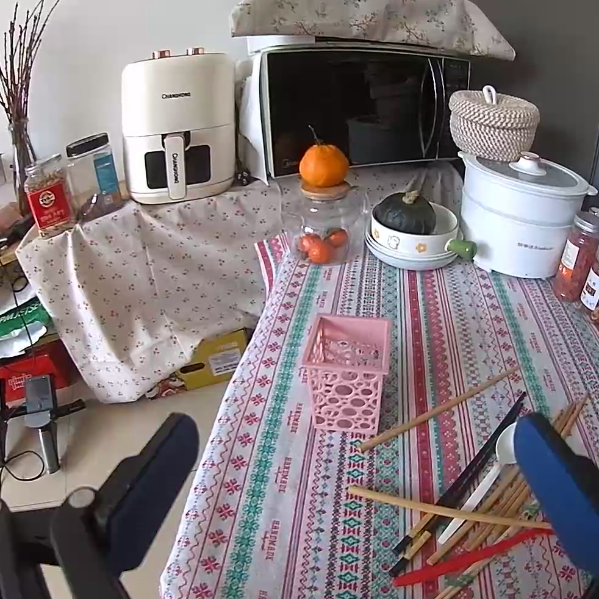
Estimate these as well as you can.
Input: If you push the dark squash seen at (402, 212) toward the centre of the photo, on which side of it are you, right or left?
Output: right
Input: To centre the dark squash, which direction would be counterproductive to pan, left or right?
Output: left
